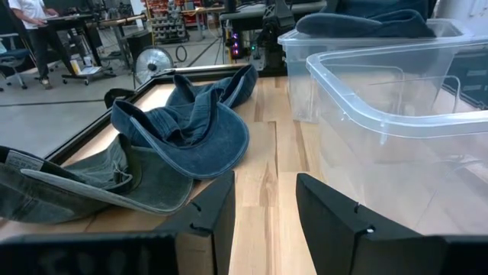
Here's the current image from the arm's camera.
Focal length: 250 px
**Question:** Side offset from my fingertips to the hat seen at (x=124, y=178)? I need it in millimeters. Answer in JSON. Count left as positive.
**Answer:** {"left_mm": 111}

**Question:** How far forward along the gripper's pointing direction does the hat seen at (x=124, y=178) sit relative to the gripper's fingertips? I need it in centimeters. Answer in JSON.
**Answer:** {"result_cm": 8.3}

